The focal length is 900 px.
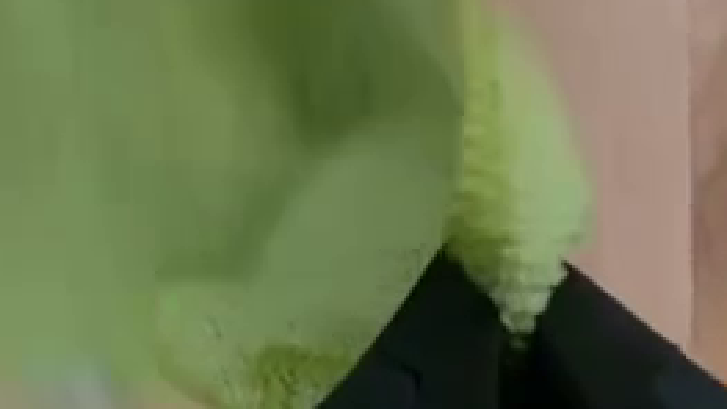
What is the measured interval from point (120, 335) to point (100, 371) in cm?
1.2

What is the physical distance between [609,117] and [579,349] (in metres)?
0.264

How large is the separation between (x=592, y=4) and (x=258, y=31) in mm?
125

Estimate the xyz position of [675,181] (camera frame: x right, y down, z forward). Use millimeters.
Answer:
(120, -9, 337)

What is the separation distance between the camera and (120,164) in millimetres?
265

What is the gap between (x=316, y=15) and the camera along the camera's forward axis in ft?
0.896

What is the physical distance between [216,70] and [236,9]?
19mm

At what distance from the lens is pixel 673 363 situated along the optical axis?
0.070m

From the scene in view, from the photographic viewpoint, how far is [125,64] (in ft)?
0.861

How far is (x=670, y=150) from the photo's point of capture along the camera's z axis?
335 mm

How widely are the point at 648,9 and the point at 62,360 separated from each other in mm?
233

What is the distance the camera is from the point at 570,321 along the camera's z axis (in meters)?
0.079

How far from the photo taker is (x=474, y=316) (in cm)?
7.9

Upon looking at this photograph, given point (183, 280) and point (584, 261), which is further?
point (584, 261)

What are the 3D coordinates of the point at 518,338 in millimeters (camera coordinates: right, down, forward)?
(14, 12, 83)

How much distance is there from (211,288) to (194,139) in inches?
1.76

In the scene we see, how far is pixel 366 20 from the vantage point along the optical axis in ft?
0.904

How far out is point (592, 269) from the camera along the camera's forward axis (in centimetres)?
33.0

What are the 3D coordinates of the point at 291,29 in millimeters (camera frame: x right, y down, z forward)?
(-22, -54, 273)
